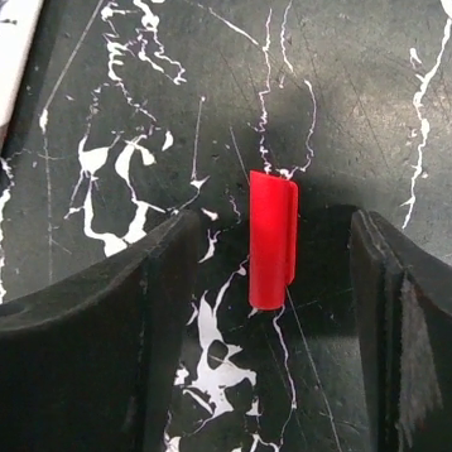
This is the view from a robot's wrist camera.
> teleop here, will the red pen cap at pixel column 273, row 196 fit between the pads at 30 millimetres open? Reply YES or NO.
YES
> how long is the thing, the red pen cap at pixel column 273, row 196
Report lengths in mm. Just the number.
40
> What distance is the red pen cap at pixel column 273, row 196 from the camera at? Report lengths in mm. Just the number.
147
